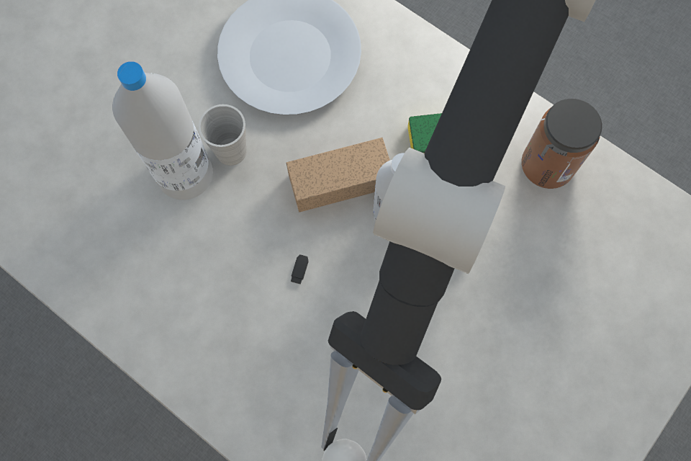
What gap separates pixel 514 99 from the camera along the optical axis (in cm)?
52.9

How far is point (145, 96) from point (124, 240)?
0.310 metres

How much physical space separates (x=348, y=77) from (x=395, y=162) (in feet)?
0.943

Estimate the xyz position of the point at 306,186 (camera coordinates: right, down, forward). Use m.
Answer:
(-0.058, -0.064, 1.119)

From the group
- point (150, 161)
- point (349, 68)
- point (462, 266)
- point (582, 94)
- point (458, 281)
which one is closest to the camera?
point (462, 266)

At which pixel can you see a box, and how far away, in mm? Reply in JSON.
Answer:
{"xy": [337, 174], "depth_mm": 1125}

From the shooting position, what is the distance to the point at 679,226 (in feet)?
3.781

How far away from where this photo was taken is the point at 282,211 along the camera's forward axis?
1163 mm

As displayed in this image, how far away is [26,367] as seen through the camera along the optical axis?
5.878ft

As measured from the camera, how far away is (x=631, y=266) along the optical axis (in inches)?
44.61

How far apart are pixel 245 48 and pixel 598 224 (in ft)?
2.060

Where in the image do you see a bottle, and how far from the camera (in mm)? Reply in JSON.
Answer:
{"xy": [162, 132], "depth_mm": 952}

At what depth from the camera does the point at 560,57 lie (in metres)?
2.041

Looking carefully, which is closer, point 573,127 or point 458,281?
point 573,127

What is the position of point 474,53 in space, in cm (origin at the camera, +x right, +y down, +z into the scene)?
(9.2, -12.5, 53.7)

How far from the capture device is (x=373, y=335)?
0.612 metres

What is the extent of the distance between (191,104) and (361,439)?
588mm

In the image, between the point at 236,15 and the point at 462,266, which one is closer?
the point at 462,266

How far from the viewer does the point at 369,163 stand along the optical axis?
3.707ft
